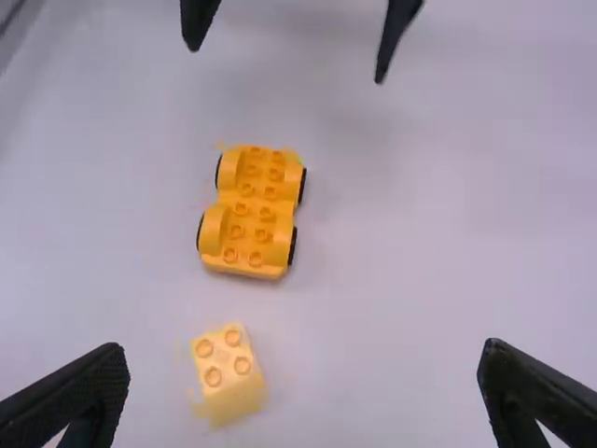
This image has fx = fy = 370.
Of the block seen at [229, 374] and the spot at pixel [348, 87], the one with the larger depth is the spot at pixel [348, 87].
Measured from the camera, the farther of the spot at pixel [341, 133] and the spot at pixel [34, 361] is the spot at pixel [341, 133].
The distance from the camera to the spot at pixel [173, 188] is 26.6 cm.
Comparing the spot at pixel [409, 31] with the spot at pixel [29, 48], the object at greater depth is the spot at pixel [409, 31].
The spot at pixel [363, 322] lies at roughly 23.6 cm from the camera.
